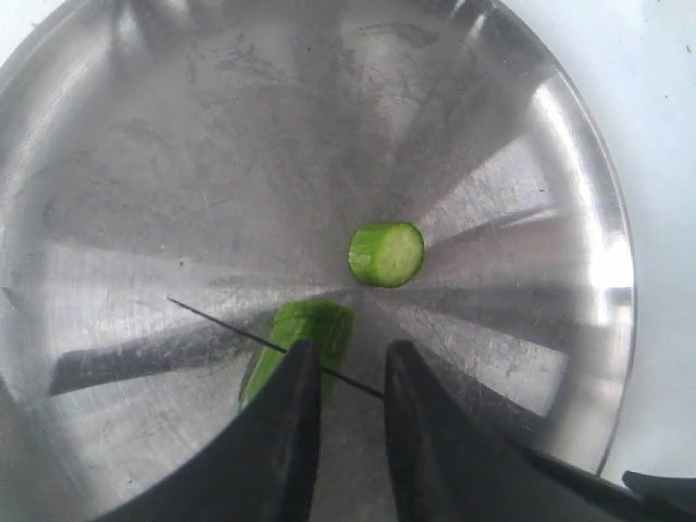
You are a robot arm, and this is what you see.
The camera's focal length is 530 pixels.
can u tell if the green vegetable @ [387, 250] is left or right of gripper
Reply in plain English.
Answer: To grasp the green vegetable @ [387, 250], the jaws have to slide right.
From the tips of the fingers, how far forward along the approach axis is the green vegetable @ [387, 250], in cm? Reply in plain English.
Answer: The approach depth from the fingertips to the green vegetable @ [387, 250] is about 6.2 cm.
